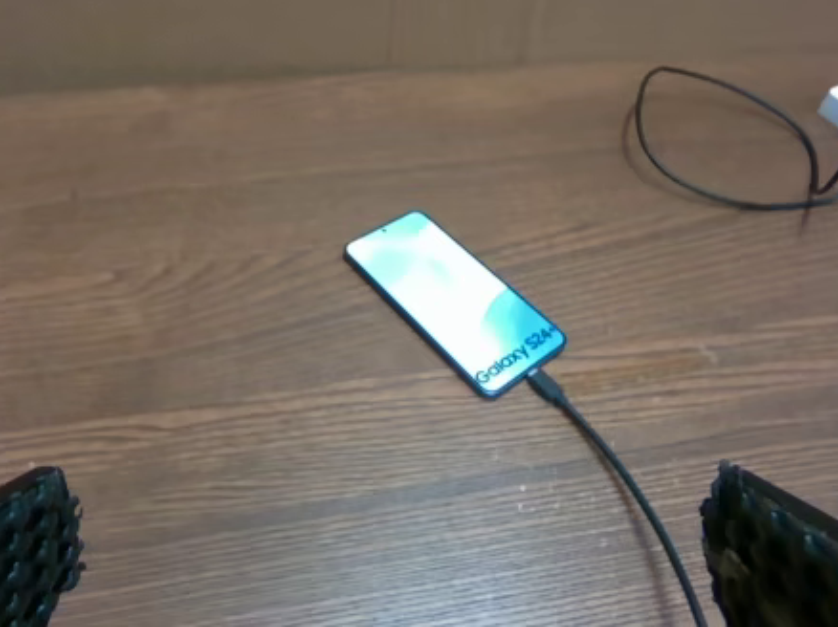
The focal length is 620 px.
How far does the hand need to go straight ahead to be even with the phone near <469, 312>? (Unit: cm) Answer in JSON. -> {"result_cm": 29.9}
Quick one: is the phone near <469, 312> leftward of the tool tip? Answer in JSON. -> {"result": false}
